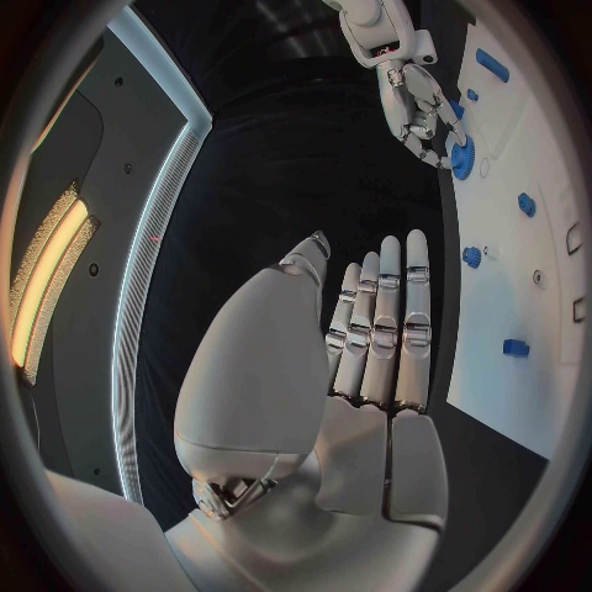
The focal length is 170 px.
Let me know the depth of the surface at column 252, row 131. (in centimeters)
approx. 87.1 cm
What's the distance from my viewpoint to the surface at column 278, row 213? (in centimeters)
approx. 67.8 cm
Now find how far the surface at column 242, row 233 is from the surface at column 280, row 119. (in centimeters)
approx. 66.6 cm
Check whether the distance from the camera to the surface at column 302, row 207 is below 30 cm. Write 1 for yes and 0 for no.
0
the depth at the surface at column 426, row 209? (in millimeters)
approx. 530 mm
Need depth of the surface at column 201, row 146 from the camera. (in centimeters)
approx. 110.7 cm
